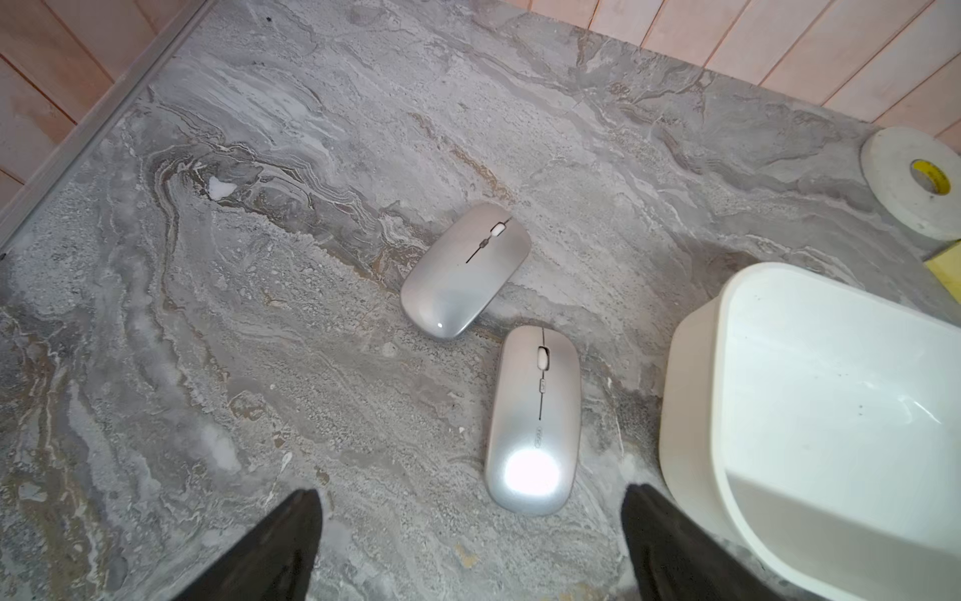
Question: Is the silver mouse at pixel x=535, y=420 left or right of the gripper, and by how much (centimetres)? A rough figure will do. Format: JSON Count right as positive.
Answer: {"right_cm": 4}

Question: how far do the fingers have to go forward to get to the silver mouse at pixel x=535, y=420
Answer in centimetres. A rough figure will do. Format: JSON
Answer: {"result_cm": 9}

